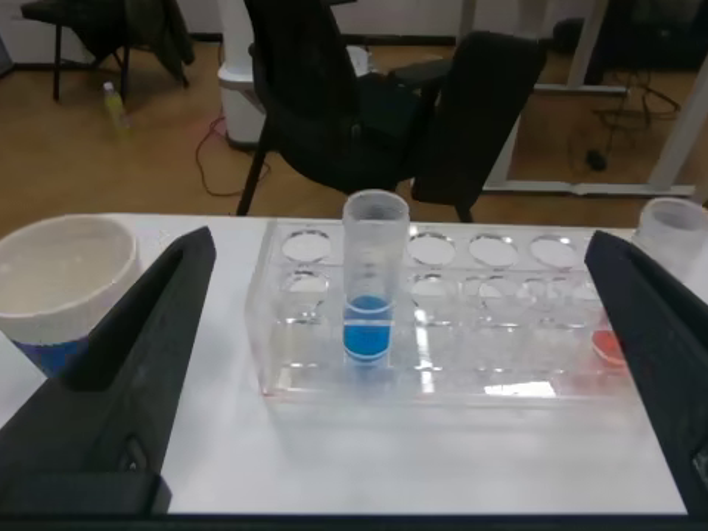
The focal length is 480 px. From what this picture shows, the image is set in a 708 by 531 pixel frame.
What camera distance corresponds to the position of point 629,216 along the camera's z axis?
160.8 centimetres

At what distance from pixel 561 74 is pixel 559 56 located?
283 millimetres

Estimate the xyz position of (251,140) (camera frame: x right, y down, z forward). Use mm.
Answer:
(-410, -500, 1917)

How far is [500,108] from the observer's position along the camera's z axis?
2.919 ft

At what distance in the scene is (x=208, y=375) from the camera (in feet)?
0.953

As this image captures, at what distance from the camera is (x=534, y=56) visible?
0.853 metres

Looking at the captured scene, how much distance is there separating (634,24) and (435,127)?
235.9 cm

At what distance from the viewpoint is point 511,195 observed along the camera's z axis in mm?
1700

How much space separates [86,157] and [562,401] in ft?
6.848

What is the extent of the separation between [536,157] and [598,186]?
11.90 inches

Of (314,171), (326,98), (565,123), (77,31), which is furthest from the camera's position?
(77,31)

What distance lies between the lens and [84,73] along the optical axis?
2555 millimetres

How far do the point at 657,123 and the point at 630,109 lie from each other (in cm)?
15.2

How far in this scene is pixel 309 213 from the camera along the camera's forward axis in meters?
1.622

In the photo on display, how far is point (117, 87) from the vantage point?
2420 millimetres

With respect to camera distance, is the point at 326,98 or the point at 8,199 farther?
the point at 8,199

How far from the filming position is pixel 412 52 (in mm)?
2890

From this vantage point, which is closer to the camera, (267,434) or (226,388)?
(267,434)

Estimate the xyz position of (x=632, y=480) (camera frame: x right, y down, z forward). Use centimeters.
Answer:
(14.5, 11.2, 24.4)

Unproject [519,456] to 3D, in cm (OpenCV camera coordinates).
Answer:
(8.9, 10.3, 25.4)

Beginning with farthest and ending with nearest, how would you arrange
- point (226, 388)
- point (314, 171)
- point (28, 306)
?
1. point (314, 171)
2. point (226, 388)
3. point (28, 306)

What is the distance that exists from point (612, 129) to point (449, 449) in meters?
2.267

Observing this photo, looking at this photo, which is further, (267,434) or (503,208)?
(503,208)
